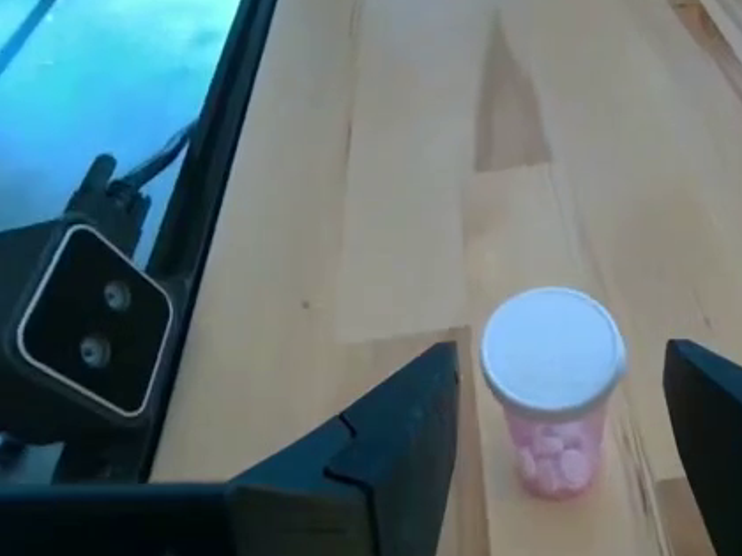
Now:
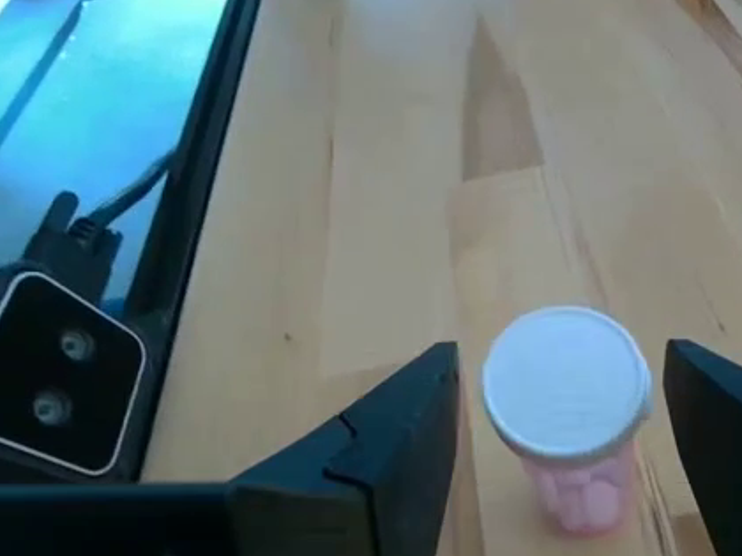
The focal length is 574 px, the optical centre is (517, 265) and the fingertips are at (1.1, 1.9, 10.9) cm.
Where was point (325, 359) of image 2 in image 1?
[341, 325]
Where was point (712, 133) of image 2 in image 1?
[708, 147]
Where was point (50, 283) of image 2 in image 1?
[97, 237]
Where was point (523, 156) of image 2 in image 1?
[533, 153]
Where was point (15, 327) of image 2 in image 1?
[66, 275]
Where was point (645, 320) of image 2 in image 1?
[640, 313]
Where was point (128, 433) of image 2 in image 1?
[156, 380]
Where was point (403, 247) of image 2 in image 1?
[417, 230]
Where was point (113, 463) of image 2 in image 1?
[144, 406]
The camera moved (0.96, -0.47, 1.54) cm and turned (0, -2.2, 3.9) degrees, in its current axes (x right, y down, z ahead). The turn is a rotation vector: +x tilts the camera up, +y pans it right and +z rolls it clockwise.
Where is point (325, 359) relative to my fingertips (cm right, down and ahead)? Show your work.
In image 1: (341, 325)
Lens distortion: small
Corrected for the turn = (341, 325) rotated by (0, 2.2, -3.9) degrees = (369, 335)
Disparity in x = 369 - 325 = 44 px
Pixels from centre = 369 - 517 = -148 px
Depth = (focal length * move right - pixels from centre * move ahead) / disparity = (574 * 0.96 - (-148) * 1.54) / 44 = (551.04 - (-227.92)) / 44 = 778.96 / 44 = 17.7 cm
Right of the camera = (x - centre x) * depth / focal length = (325 - 517) * 17.7 / 574 = -5.9 cm
Down from the camera = (y - centre y) * depth / focal length = (359 - 265) * 17.7 / 574 = 2.9 cm
From the fingertips = (right, down, depth) - fingertips = (-5.9, 2.9, 17.7) - (1.1, 1.9, 10.9) = (-7.0, 1.0, 6.8) cm
Would closing now pinch that exact spot? no
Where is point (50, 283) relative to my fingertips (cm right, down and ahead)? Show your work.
In image 1: (97, 237)
Lens distortion: small
Corrected for the turn = (97, 237) rotated by (0, 2.2, -3.9) degrees = (129, 265)
Disparity in x = 129 - 50 = 79 px
Pixels from centre = 129 - 517 = -388 px
Depth = (focal length * move right - pixels from centre * move ahead) / disparity = (574 * 0.96 - (-388) * 1.54) / 79 = (551.04 - (-597.52)) / 79 = 1148.56 / 79 = 14.5 cm
Right of the camera ~ -12.0 cm
Down from the camera ~ 0.5 cm
From the fingertips = (right, down, depth) - fingertips = (-12.0, 0.5, 14.5) - (1.1, 1.9, 10.9) = (-13.1, -1.4, 3.6) cm
Would closing now pinch that exact spot? no
